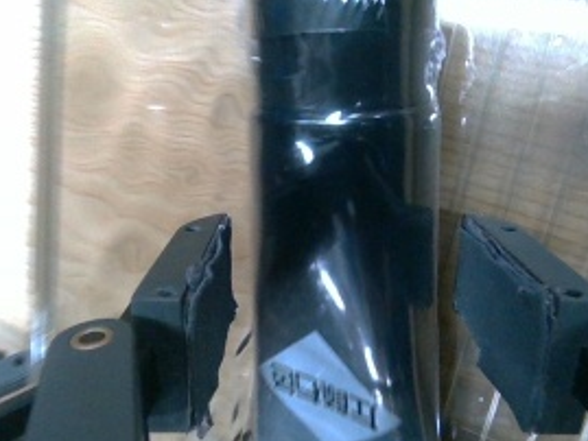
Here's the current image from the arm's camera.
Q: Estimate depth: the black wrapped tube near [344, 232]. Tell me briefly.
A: 7.8 centimetres, roughly.
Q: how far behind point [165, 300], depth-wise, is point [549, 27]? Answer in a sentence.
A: It's 3.1 centimetres farther away.
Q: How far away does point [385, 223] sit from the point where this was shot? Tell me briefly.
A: Depth: 7.7 centimetres.
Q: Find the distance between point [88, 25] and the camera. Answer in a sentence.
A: It's about 16.4 centimetres away.
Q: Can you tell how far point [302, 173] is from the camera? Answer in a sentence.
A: It's roughly 7.8 centimetres from the lens.
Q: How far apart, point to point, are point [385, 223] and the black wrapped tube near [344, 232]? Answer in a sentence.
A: I'd say 0.7 centimetres.
